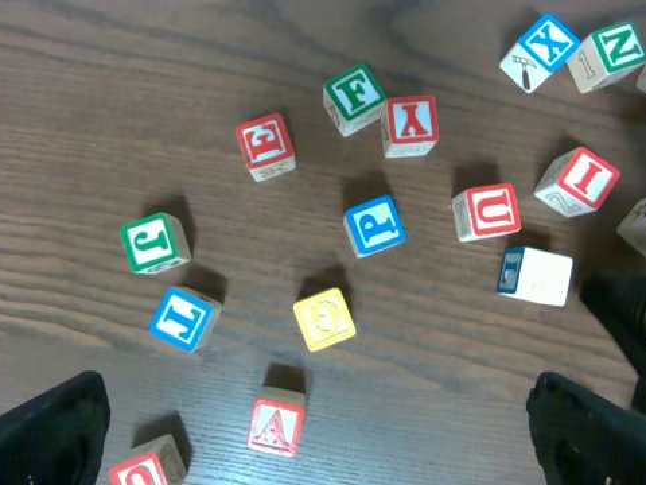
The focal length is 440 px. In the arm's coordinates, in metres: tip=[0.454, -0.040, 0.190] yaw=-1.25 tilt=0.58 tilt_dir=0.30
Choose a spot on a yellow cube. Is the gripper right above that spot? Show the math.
Yellow cube: at (320, 310)
Where the gripper would land: (307, 333)
Offset right in the picture: about 0.008 m
Offset up in the picture: about 0.013 m
Picture right, in the arm's axes = (cos(yaw), sin(yaw)) = (cos(-1.25), sin(-1.25)) = (0.315, -0.949)
Picture up, in the arm's axes = (-sin(yaw), cos(yaw)) = (0.949, 0.315)
Move = offset right * picture right + offset up * picture up = 0.008 * (0.315, -0.949) + 0.013 * (0.949, 0.315) = (0.015, -0.003) m
New position = tip + move = (0.454, -0.040) + (0.015, -0.003) = (0.469, -0.043) m
Distance to move = sqrt(0.015^2 + (-0.003)^2) = 0.015 m
Lined up (within 0.02 m)? 0.015 < 0.02, so yes
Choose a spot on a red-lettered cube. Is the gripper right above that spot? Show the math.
Red-lettered cube: at (261, 134)
Where the gripper would land: (307, 333)
Offset right in the picture: about -0.030 m
Offset up in the picture: about 0.122 m
Picture right, in the arm's axes = (cos(yaw), sin(yaw)) = (cos(-1.25), sin(-1.25)) = (0.315, -0.949)
Picture up, in the arm's axes = (-sin(yaw), cos(yaw)) = (0.949, 0.315)
Move = offset right * picture right + offset up * picture up = -0.030 * (0.315, -0.949) + 0.122 * (0.949, 0.315) = (0.106, 0.067) m
New position = tip + move = (0.454, -0.040) + (0.106, 0.067) = (0.560, 0.027) m
Distance to move = sqrt(0.106^2 + 0.067^2) = 0.125 m
Lined up (within 0.02 m)? 0.125 >= 0.02, so no
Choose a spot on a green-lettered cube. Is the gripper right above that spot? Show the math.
Green-lettered cube: at (154, 235)
Where the gripper would land: (307, 333)
Offset right in the picture: about -0.095 m
Offset up in the picture: about 0.058 m
Picture right, in the arm's axes = (cos(yaw), sin(yaw)) = (cos(-1.25), sin(-1.25)) = (0.315, -0.949)
Picture up, in the arm's axes = (-sin(yaw), cos(yaw)) = (0.949, 0.315)
Move = offset right * picture right + offset up * picture up = -0.095 * (0.315, -0.949) + 0.058 * (0.949, 0.315) = (0.025, 0.108) m
New position = tip + move = (0.454, -0.040) + (0.025, 0.108) = (0.479, 0.068) m
Distance to move = sqrt(0.025^2 + 0.108^2) = 0.111 m
Lined up (within 0.02 m)? 0.111 >= 0.02, so no
